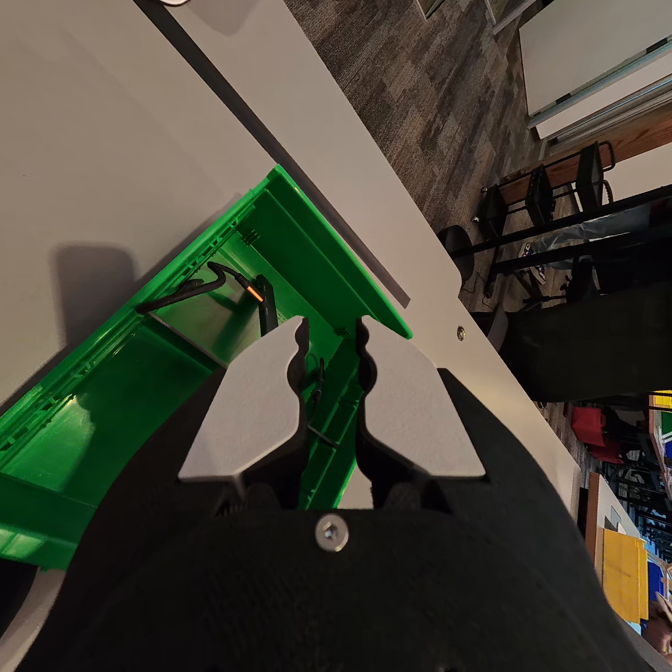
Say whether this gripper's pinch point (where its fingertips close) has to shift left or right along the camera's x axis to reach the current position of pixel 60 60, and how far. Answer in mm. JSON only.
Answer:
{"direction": "left", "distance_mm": 211}

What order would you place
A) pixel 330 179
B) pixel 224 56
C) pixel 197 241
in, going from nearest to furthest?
pixel 197 241
pixel 224 56
pixel 330 179

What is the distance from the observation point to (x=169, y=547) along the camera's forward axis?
48 millimetres

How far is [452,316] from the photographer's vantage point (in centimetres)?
62.6

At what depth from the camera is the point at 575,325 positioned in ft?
3.132

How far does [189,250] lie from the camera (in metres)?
0.175

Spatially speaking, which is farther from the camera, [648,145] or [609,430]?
[609,430]

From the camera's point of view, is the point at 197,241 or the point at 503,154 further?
the point at 503,154

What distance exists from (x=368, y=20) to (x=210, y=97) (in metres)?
1.942

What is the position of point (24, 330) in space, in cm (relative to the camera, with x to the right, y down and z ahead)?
(-22.2, -0.4, 20.1)

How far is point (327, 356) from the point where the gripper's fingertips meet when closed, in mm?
223

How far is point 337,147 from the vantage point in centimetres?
39.2

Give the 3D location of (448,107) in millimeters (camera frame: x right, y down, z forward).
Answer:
(810, -1635, 2022)

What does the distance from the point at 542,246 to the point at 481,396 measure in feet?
8.551

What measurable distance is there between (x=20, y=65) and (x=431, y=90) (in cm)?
237.8

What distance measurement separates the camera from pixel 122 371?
0.232 meters

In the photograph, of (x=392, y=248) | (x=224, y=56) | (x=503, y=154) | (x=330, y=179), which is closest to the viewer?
(x=224, y=56)

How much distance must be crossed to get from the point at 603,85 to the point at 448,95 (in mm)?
1815

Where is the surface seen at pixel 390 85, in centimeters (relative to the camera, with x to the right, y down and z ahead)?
(31.4, -143.3, 161.6)

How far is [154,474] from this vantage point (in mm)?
63

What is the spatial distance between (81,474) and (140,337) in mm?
110

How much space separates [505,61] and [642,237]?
7.824 feet

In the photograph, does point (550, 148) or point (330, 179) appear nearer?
point (330, 179)

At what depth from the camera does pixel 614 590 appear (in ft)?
3.538

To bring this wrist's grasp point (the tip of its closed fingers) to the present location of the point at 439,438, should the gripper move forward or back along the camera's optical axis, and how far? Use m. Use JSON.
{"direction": "back", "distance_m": 0.074}

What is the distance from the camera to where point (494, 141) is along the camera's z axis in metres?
2.492

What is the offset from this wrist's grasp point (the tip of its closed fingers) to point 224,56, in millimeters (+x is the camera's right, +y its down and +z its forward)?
(-116, -288, 152)
